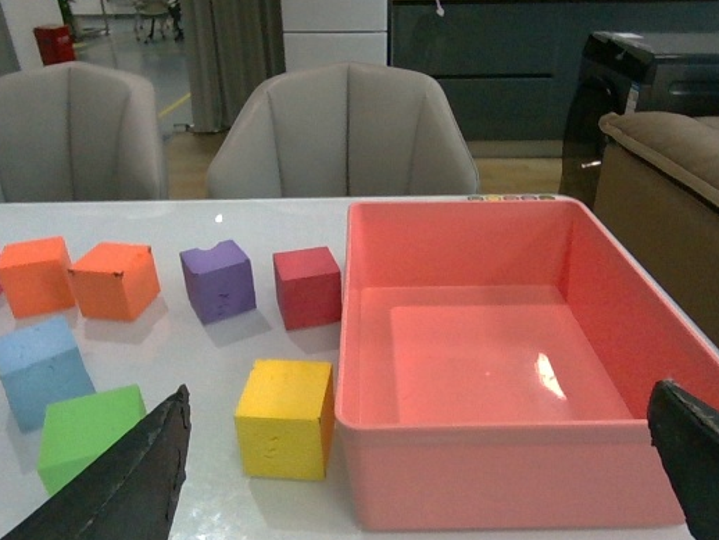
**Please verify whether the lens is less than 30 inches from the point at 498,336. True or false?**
True

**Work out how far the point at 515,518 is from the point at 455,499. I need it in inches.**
About 1.8 inches

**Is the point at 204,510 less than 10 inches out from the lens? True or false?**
False

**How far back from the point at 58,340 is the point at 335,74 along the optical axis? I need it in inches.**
About 23.3 inches

